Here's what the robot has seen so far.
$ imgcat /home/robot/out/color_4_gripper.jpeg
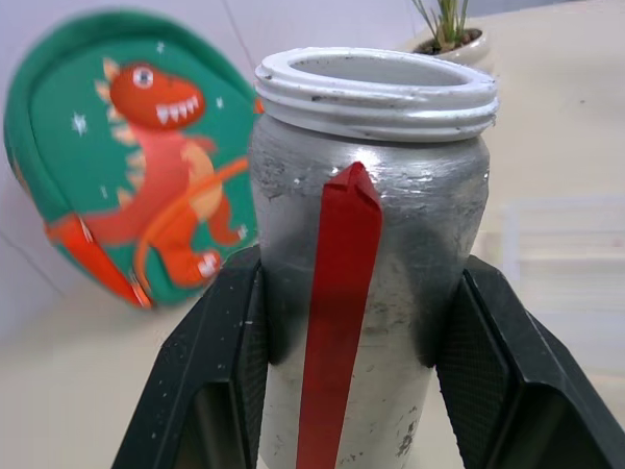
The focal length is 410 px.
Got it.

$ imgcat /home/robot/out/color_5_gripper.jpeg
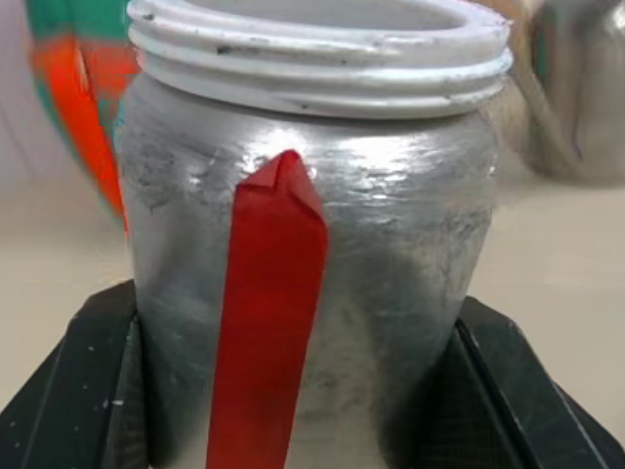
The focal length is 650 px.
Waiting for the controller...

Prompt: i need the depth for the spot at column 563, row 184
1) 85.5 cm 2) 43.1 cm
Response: 2

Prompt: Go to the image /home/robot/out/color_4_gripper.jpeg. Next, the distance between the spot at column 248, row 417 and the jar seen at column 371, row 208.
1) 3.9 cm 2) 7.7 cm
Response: 1

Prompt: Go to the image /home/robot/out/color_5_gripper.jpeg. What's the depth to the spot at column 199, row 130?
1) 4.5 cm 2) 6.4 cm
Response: 2

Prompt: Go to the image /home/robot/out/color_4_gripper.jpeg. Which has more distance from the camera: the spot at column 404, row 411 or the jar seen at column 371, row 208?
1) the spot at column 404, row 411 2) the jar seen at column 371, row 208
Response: 1

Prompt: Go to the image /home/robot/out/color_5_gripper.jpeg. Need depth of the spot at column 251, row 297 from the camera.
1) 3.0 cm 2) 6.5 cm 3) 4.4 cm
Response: 2

